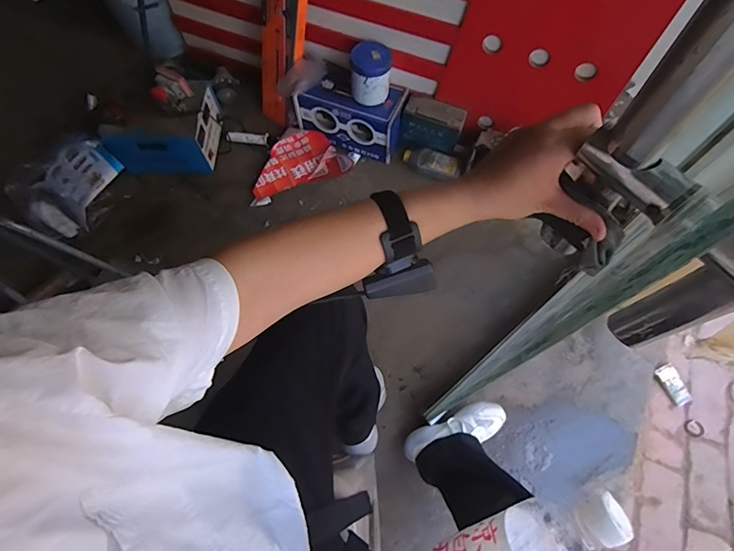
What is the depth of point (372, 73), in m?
1.179
